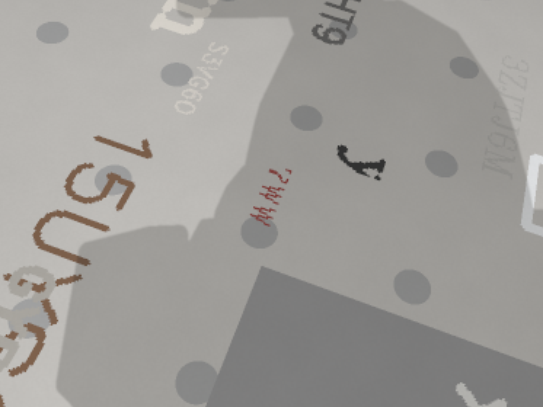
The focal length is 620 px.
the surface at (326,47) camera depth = 21.6 centimetres
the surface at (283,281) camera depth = 16.8 centimetres
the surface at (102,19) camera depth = 21.2 centimetres
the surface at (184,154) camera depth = 18.6 centimetres
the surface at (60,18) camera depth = 21.0 centimetres
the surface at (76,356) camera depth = 15.2 centimetres
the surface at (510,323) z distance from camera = 16.9 centimetres
